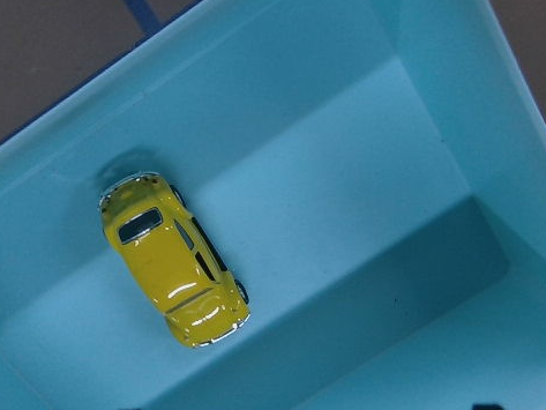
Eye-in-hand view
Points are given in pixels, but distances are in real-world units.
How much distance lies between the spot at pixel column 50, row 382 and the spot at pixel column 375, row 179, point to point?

About 23.5 centimeters

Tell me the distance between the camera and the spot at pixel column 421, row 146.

About 30.7 centimeters

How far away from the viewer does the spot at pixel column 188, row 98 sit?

About 28.7 centimeters

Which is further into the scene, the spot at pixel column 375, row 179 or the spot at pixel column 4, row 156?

The spot at pixel column 375, row 179

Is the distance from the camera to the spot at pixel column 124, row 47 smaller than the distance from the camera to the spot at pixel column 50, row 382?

Yes

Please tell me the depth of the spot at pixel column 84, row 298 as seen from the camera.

About 31.4 centimeters

